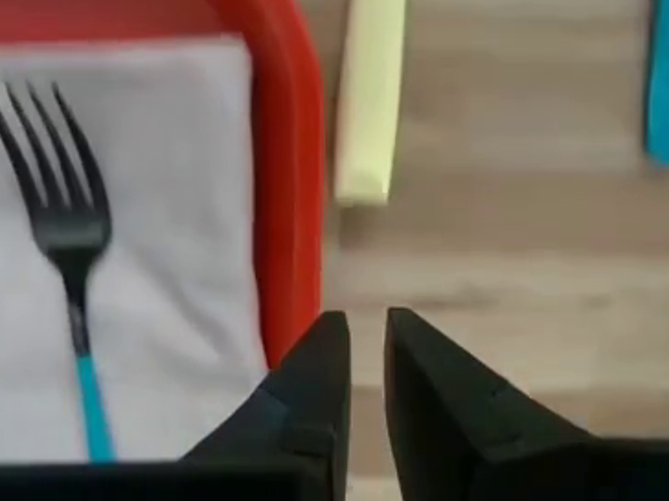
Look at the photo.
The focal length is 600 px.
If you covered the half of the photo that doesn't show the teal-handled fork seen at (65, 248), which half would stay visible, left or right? left
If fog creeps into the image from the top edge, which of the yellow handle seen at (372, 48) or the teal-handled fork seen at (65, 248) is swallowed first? the yellow handle
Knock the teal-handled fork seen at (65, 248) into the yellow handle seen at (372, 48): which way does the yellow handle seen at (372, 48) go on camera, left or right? right
